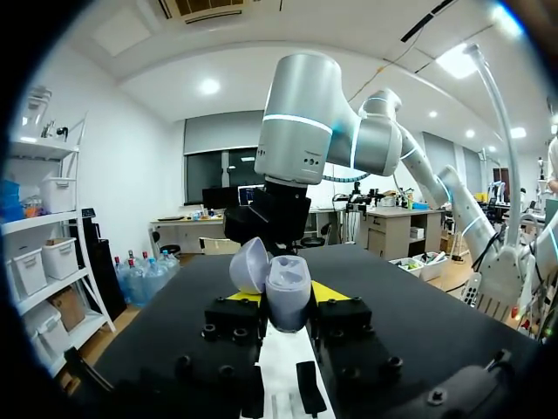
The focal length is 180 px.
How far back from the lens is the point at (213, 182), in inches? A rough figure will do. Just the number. 113
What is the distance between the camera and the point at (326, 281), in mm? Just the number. 437
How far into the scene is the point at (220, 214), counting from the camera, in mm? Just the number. 2493
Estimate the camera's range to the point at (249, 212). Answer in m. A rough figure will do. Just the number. 0.25
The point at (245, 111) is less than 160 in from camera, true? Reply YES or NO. YES
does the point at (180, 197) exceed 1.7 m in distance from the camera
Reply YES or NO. YES
